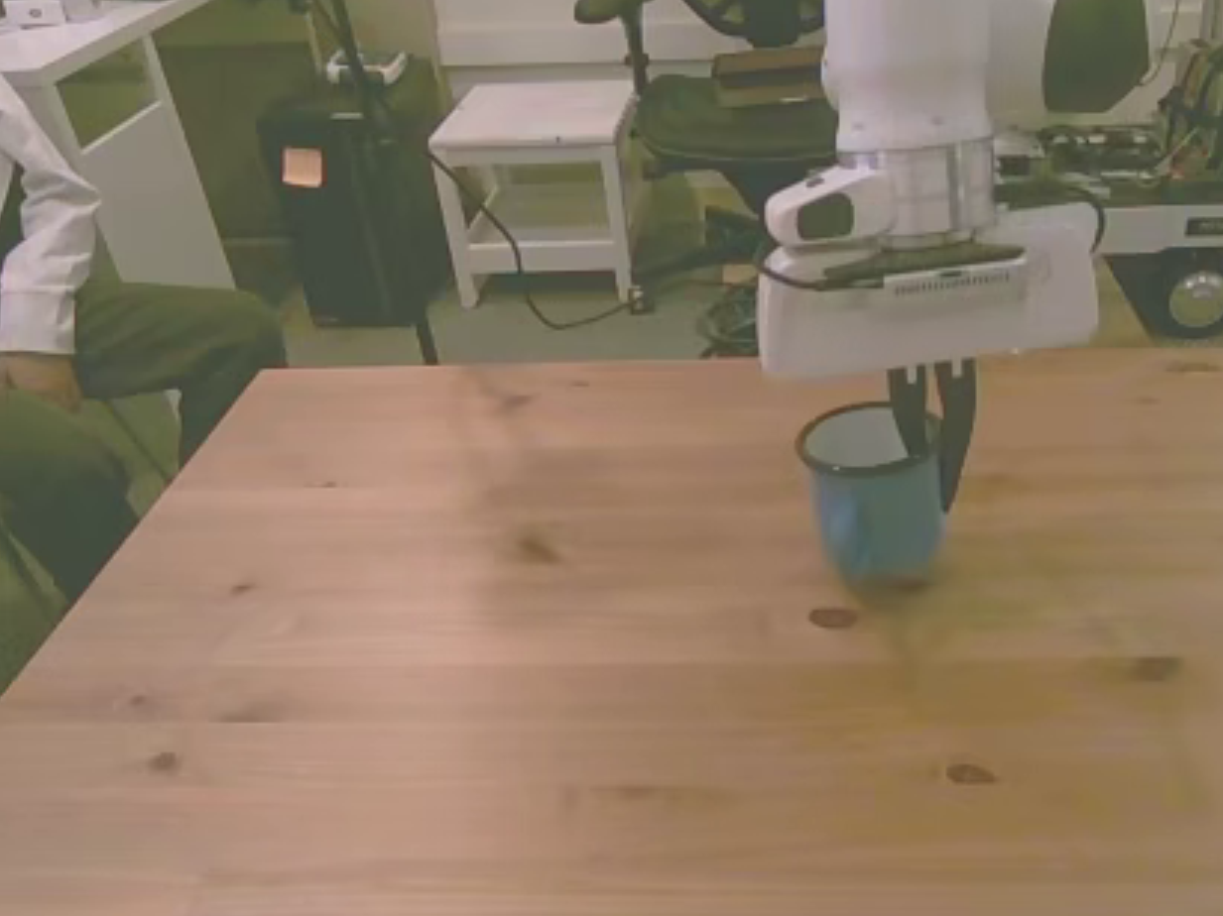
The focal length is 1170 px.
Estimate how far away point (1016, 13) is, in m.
0.66
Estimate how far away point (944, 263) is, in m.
0.67
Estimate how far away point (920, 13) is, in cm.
59.5
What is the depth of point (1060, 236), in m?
0.67
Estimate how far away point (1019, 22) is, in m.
0.66
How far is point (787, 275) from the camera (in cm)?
65.1
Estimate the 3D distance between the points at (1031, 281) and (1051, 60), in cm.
12.4
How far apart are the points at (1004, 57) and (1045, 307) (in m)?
0.14
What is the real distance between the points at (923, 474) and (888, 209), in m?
0.17
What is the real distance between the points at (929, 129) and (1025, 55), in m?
0.10
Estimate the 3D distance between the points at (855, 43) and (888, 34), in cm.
1.9
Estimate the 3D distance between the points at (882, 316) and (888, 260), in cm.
3.3
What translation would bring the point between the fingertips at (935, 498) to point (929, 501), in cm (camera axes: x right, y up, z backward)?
-0.5, -0.1, 1.2
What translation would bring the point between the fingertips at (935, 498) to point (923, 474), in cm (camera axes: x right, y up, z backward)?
-1.0, 1.5, 1.8
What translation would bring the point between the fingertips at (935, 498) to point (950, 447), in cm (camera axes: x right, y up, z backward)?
0.6, 3.2, 2.2
